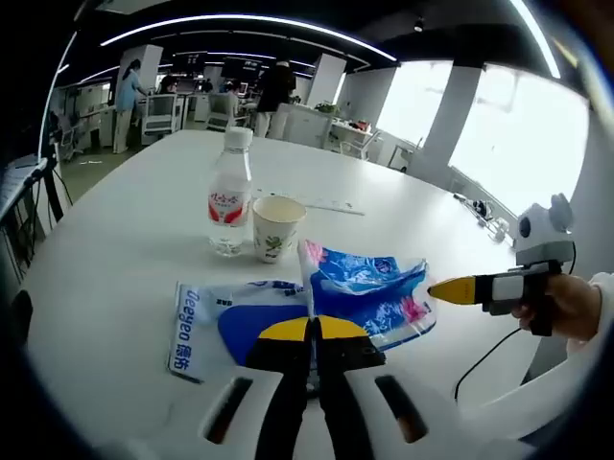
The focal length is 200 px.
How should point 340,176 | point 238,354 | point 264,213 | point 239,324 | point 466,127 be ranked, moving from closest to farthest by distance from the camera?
1. point 238,354
2. point 239,324
3. point 264,213
4. point 340,176
5. point 466,127

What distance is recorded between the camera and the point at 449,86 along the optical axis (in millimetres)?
2008

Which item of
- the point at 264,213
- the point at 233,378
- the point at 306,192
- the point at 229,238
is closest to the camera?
the point at 233,378

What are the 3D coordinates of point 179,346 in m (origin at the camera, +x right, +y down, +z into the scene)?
(-0.128, 0.113, 0.137)

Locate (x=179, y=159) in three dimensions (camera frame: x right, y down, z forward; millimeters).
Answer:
(-411, -209, 496)

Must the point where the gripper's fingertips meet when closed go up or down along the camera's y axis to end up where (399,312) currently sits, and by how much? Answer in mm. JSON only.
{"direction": "down", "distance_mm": 27}

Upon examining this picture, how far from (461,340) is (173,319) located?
435mm

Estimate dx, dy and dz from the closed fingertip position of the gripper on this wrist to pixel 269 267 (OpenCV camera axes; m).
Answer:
(-0.062, 0.007, 0.160)

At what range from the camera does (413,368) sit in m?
0.20

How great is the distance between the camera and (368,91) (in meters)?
4.36

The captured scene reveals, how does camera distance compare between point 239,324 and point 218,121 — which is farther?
point 218,121

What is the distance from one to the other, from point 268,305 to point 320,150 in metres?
0.88

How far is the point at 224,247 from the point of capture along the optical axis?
26.3 centimetres

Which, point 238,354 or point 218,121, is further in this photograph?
point 218,121

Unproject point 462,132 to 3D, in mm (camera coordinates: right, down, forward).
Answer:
(2023, -1293, 1971)

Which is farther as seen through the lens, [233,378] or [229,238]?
[229,238]

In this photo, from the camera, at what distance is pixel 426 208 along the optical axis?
729 mm

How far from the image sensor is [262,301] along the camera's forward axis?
0.687 ft

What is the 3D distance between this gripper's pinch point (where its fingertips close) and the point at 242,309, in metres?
0.11

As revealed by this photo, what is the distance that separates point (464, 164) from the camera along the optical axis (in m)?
2.01

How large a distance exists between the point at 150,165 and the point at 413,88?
4.26m

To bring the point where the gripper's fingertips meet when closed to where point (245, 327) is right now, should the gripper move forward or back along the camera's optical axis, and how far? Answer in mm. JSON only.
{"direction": "forward", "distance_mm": 55}

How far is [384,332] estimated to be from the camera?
0.15 metres

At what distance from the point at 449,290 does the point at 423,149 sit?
10.817ft

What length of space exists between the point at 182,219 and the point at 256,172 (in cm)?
28.6

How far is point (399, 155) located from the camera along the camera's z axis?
2869mm

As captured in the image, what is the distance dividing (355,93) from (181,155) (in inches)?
242.86
